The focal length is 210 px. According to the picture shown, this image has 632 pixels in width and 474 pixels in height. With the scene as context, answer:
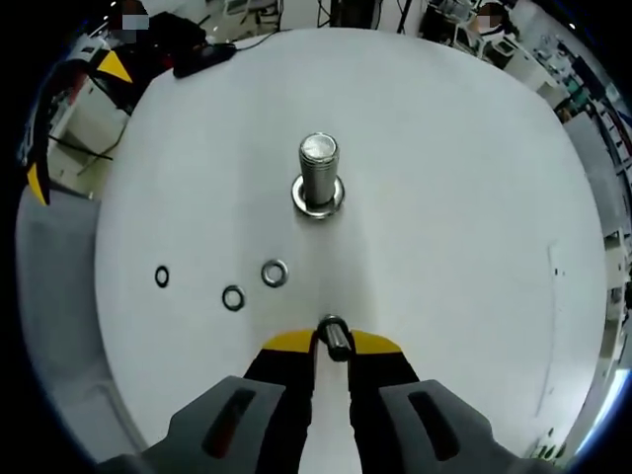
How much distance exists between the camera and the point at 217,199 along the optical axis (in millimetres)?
150

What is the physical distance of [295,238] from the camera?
0.145m

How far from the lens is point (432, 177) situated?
158mm

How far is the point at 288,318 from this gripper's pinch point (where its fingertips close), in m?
0.030

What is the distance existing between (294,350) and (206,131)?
0.206m

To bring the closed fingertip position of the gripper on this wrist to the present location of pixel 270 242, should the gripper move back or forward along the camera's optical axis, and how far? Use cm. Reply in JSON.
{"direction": "forward", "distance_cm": 1.8}

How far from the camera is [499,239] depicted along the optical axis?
0.148 meters

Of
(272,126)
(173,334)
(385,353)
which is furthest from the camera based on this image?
(272,126)

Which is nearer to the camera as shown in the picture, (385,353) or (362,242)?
(385,353)

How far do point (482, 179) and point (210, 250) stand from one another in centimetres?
25.6

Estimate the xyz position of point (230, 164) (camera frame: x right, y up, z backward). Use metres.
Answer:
(-0.078, 0.066, -0.157)

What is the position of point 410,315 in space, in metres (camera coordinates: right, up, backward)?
(0.062, -0.053, -0.135)

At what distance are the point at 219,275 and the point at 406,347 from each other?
0.475ft

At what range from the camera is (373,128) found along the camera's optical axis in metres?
0.167

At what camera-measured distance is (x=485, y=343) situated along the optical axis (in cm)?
12.8

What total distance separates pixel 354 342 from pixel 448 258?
0.103 m

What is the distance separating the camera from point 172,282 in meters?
0.135

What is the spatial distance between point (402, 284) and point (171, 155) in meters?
0.243

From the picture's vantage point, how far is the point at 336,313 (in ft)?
0.441

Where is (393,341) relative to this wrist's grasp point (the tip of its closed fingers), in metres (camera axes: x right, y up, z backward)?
(0.046, -0.008, -0.005)

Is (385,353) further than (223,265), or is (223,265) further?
(223,265)

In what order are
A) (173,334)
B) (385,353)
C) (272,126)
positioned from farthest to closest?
(272,126) > (173,334) > (385,353)

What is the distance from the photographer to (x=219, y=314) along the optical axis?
132 mm

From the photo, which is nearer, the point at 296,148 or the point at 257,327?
the point at 257,327

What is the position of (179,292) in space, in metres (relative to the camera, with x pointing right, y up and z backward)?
(-0.113, -0.040, -0.134)

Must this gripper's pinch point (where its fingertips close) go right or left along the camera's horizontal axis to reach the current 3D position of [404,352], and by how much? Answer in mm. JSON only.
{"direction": "right", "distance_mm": 55}

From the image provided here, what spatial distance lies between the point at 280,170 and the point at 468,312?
0.191 m
